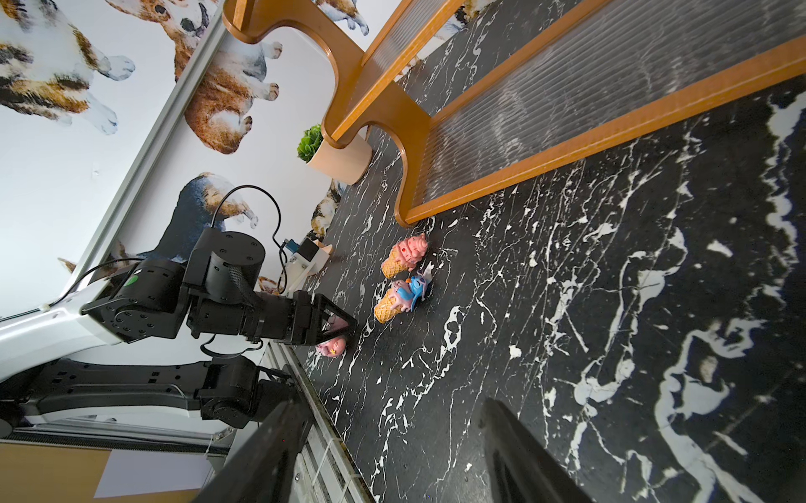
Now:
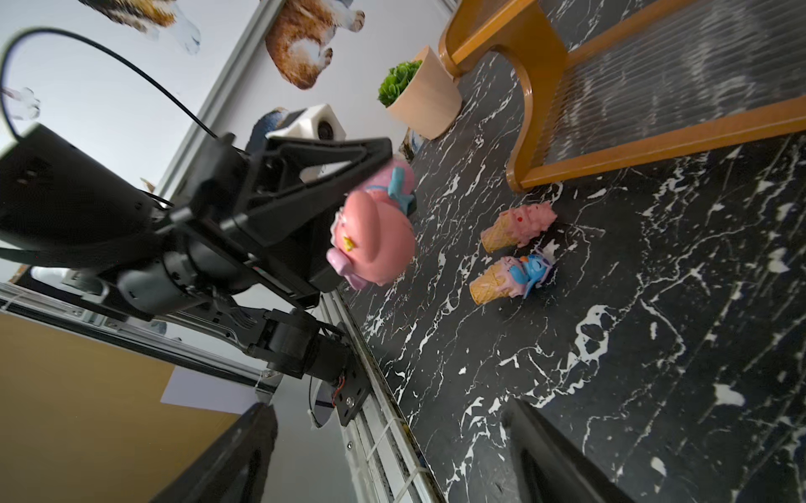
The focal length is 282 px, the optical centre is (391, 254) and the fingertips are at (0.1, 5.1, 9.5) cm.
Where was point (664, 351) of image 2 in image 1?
[487, 330]
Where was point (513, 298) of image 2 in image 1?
[407, 312]
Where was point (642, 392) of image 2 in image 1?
[478, 363]
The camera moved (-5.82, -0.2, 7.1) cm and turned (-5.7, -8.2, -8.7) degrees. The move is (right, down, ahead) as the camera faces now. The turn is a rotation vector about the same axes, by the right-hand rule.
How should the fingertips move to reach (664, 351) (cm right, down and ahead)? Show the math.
In image 1: (487, 330)
Lens distortion: small
Without the rotation = (487, 330) rotated by (5.7, 8.2, 8.7) degrees = (520, 321)
Disparity in x = 520 - 664 = -144 px
Pixels from centre = 520 - 391 = 129 px
Depth = (focal length * move right - pixels from centre * move ahead) / disparity = (282 * (-5.82) - 129 * 7.1) / (-144) = (-1641.24 - 915.9) / (-144) = -2557.14 / (-144) = 17.8 cm
Right of the camera: about 17.3 cm
Down from the camera: about 5.7 cm
Offset = (right, down, depth) - fingertips = (17.3, 5.7, 17.8) - (0.1, 5.1, 9.5) = (17.2, 0.6, 8.3) cm
Between the fingers? no
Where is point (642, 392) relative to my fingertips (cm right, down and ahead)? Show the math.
In image 1: (478, 363)
Lens distortion: small
Without the rotation = (478, 363) rotated by (5.7, 8.2, 8.7) degrees = (504, 352)
Disparity in x = 504 - 642 = -138 px
Pixels from centre = 504 - 391 = 113 px
Depth = (focal length * move right - pixels from centre * move ahead) / disparity = (282 * (-5.82) - 113 * 7.1) / (-138) = (-1641.24 - 802.3) / (-138) = -2443.54 / (-138) = 17.7 cm
Right of the camera: about 15.8 cm
Down from the camera: about 8.1 cm
Offset = (right, down, depth) - fingertips = (15.8, 8.1, 17.7) - (0.1, 5.1, 9.5) = (15.7, 3.0, 8.2) cm
Between the fingers? no
